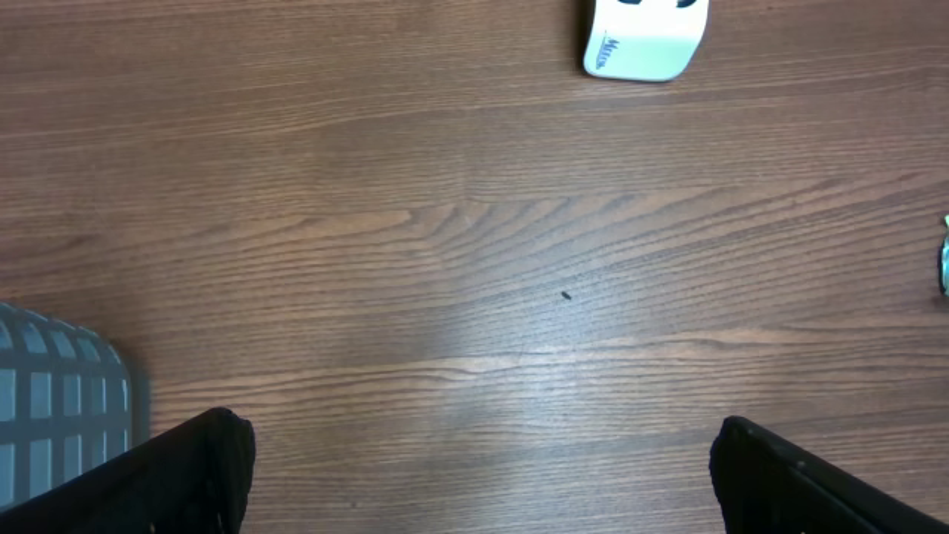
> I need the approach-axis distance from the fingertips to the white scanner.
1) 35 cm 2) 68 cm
1
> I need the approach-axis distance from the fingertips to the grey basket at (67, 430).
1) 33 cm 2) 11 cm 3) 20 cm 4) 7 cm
2
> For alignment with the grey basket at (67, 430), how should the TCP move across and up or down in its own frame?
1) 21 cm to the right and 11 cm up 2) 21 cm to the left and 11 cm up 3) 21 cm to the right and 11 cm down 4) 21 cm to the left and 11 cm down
4
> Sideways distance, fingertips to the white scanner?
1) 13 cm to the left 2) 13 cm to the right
2
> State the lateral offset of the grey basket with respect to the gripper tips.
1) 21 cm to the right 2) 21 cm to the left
2
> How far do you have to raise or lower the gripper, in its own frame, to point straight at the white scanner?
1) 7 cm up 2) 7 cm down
1
